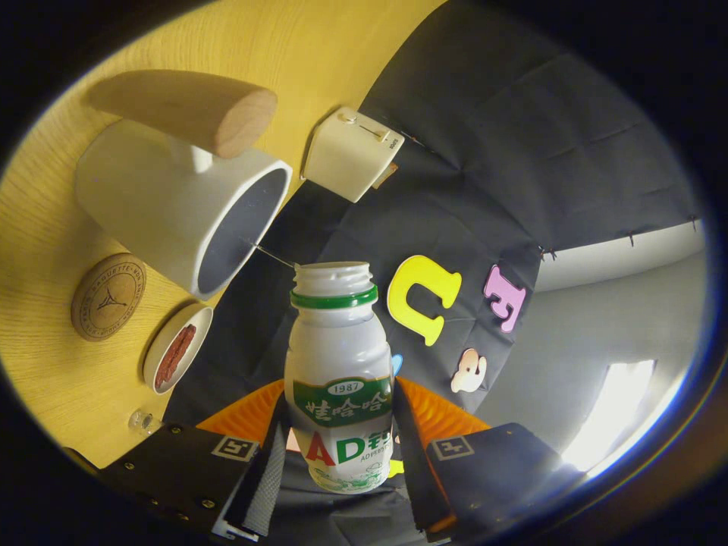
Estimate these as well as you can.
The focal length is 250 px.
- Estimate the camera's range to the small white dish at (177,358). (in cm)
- 31.2 cm
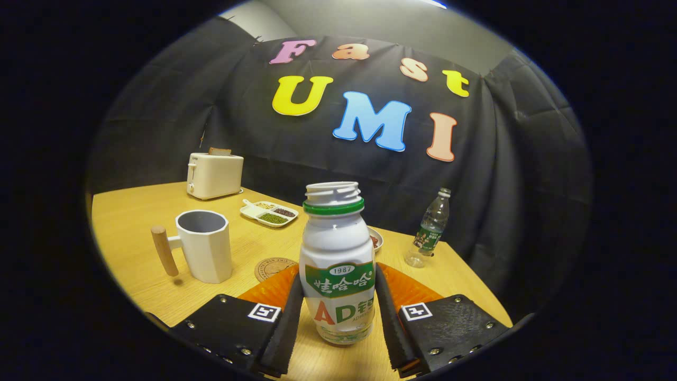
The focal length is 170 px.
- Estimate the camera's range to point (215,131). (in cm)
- 87.8 cm
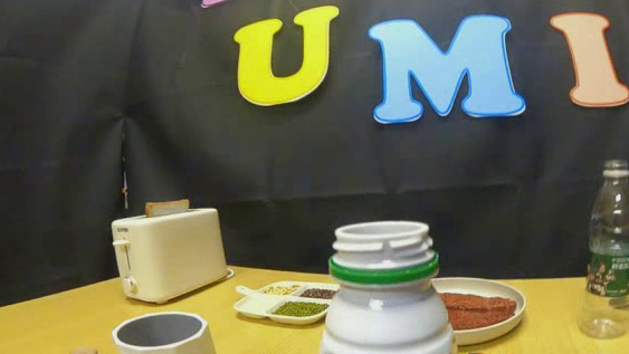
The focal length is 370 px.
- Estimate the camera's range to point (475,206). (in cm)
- 76.8 cm
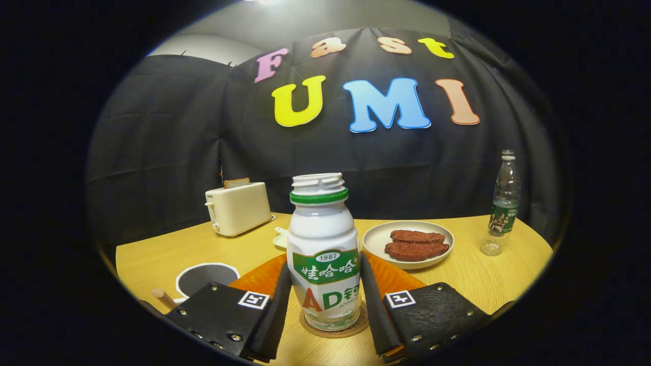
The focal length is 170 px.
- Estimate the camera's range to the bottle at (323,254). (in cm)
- 9.6 cm
